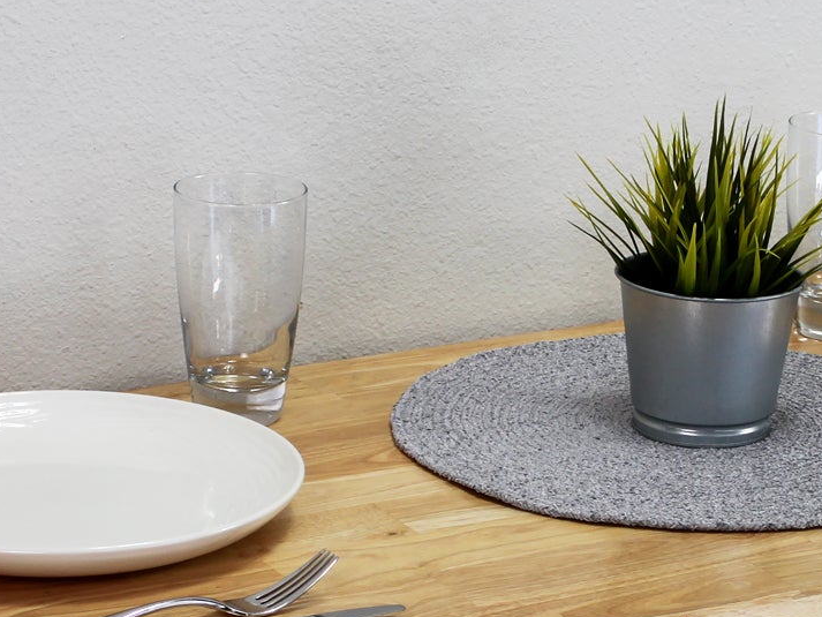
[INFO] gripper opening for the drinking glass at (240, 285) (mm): 76
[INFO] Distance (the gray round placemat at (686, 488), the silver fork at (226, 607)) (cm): 30.9
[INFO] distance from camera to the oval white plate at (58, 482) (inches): 61.2
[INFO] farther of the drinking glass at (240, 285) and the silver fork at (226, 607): drinking glass
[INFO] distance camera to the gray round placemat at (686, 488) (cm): 160.7
